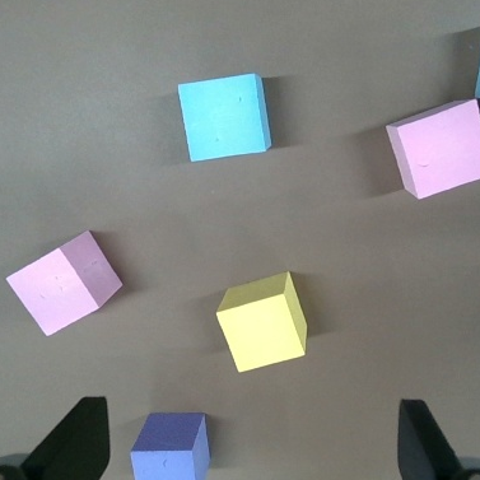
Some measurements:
If this image were spun half a turn, would the gripper appear right of the pink block seen at (439, 145)?
yes
If the yellow cube seen at (261, 318) is to end up where the pink block seen at (439, 145) is now, must it go left or right in the camera view?
right
